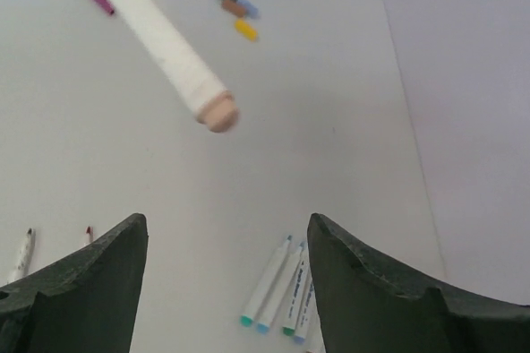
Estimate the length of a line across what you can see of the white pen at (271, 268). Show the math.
True size ≈ 11.0 cm
Opposite edges: (243, 325), (289, 236)
Size in pixels = √((289 - 243)² + (325 - 236)²) = 100 px
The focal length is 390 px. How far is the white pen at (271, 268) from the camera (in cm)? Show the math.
Depth = focal length × true size / size in pixels = 390 × 11.0 / 100 = 42.9 cm
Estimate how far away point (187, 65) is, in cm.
11.4
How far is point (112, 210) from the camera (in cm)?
35.6
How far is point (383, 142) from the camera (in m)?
0.57
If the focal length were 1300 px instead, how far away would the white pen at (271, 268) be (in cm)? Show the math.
Depth = focal length × true size / size in pixels = 1300 × 11.0 / 100 = 143.0 cm
